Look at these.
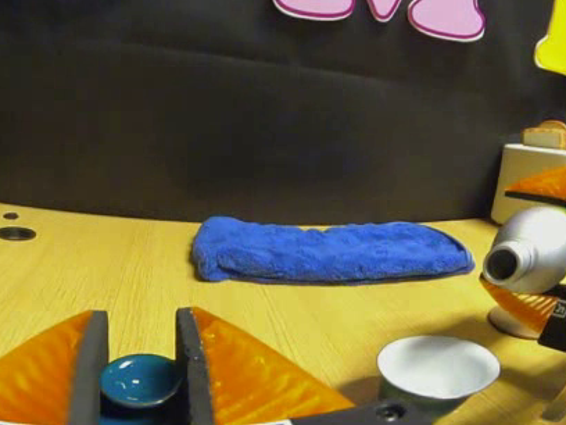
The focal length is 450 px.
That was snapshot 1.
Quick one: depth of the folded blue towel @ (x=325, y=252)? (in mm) About 546 mm.
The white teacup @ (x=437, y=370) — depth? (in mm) About 268 mm.
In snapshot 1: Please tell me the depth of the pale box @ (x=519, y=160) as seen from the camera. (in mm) About 740 mm.
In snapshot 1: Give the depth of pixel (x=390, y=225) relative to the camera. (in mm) About 665 mm.
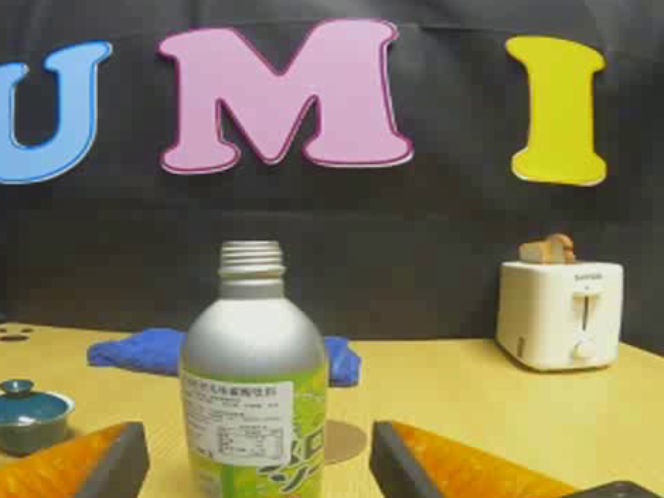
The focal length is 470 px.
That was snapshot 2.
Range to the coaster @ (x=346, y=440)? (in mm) About 356 mm.
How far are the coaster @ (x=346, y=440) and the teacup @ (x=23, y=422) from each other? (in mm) About 266 mm.
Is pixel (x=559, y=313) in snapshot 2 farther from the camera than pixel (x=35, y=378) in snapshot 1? Yes.
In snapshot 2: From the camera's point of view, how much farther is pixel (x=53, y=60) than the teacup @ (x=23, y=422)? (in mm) About 348 mm.
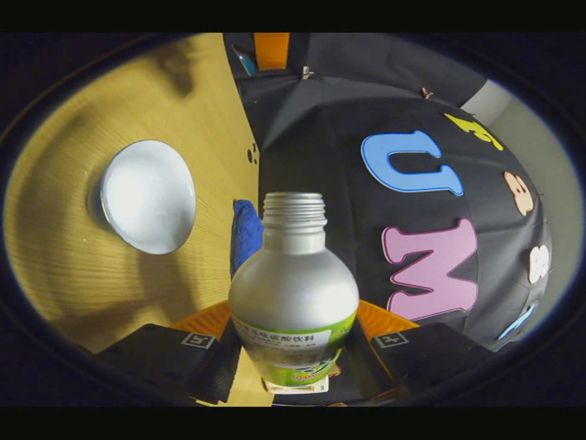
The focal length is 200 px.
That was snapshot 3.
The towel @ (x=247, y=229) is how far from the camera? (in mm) About 385 mm.
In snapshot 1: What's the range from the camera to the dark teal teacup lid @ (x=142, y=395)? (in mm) About 114 mm.
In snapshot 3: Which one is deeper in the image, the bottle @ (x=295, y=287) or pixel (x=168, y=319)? Pixel (x=168, y=319).
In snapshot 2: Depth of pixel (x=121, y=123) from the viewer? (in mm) About 644 mm.
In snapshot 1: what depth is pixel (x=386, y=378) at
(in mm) About 241 mm.
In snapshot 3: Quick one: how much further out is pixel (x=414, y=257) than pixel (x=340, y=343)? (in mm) About 357 mm.
